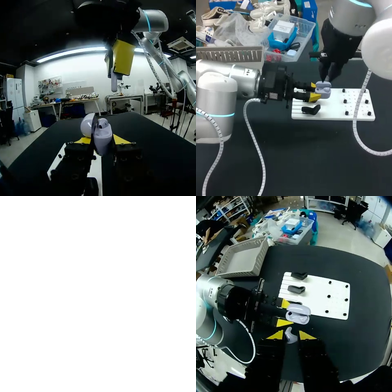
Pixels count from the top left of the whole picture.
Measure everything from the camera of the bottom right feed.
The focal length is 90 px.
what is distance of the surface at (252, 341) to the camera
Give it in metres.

Approximately 0.315 metres

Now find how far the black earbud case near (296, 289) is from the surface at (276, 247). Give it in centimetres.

Approximately 30.2 centimetres

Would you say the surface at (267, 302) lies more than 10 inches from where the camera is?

Nope

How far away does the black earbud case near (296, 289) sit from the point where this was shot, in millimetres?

Approximately 320 millimetres

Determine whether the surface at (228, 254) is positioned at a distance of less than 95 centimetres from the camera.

Yep

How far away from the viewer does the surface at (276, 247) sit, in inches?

Approximately 17.4 inches

